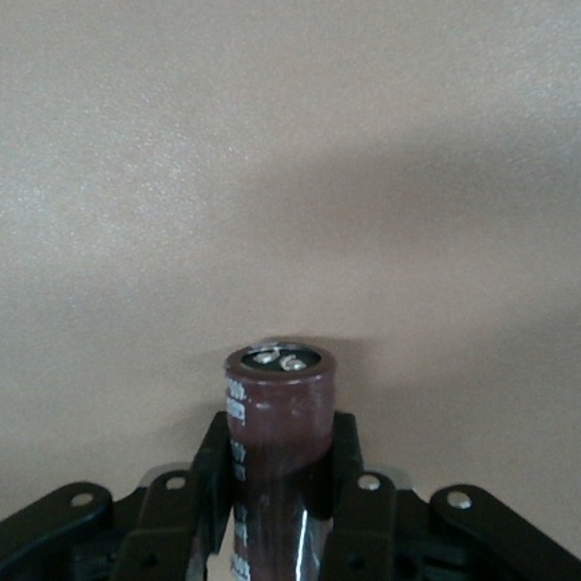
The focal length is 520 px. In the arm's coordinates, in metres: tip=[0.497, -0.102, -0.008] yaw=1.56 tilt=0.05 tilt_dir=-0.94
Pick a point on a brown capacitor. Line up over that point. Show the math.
Brown capacitor: at (280, 383)
Where the gripper would land: (283, 461)
Offset right in the image: about 0.005 m
Offset up in the image: about 0.038 m
Image right, in the arm's axes = (cos(yaw), sin(yaw)) = (cos(1.56), sin(1.56)) = (0.011, 1.000)
Image up, in the arm's axes = (-sin(yaw), cos(yaw)) = (-1.000, 0.011)
Move = offset right * image right + offset up * image up = 0.005 * (0.011, 1.000) + 0.038 * (-1.000, 0.011) = (-0.038, 0.005) m
Target = tip + move = (0.497, -0.102) + (-0.038, 0.005) = (0.459, -0.097) m
Length of the move = sqrt((-0.038)^2 + 0.005^2) = 0.038 m
Lined up to begin with (within 0.02 m)? 0.038 >= 0.02, so no
